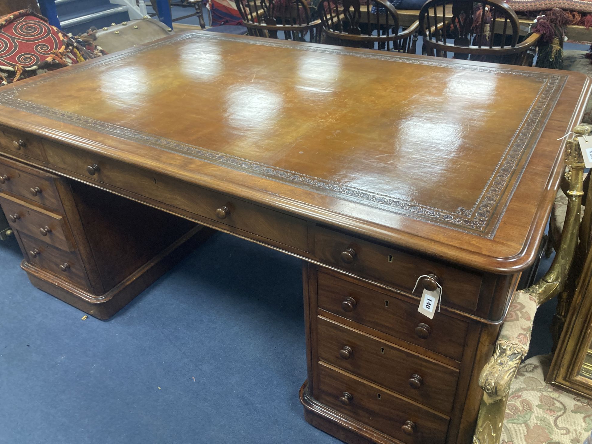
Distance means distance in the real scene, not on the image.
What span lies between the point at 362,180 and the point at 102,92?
1.07 meters

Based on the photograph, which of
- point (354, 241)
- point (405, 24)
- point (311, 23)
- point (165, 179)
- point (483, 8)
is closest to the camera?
point (354, 241)

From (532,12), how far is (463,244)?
236 centimetres

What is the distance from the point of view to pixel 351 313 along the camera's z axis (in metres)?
1.16

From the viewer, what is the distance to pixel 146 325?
1.89m

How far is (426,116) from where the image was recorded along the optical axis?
1.33 meters

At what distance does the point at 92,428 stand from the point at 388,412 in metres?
0.97

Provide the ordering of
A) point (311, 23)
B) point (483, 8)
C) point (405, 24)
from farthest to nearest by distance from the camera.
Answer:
point (405, 24), point (311, 23), point (483, 8)

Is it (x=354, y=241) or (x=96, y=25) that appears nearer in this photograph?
(x=354, y=241)

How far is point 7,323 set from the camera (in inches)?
75.8

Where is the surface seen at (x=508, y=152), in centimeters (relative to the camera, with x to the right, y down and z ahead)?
(51, -17, 112)

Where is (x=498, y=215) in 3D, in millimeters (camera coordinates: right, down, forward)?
(401, -12, 916)

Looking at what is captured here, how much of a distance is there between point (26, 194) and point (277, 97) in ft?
3.34

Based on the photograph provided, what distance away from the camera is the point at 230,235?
245 centimetres

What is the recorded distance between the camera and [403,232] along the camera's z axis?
35.1 inches

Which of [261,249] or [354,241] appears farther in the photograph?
[261,249]

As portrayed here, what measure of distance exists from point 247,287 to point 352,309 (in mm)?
1001

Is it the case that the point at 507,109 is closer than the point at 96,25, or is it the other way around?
the point at 507,109

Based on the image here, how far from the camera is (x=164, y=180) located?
48.8 inches

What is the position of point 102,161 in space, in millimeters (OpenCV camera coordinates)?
(-567, -177, 1349)

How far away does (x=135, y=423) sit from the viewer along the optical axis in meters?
1.53

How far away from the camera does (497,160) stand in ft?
3.59

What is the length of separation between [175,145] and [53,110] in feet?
1.79
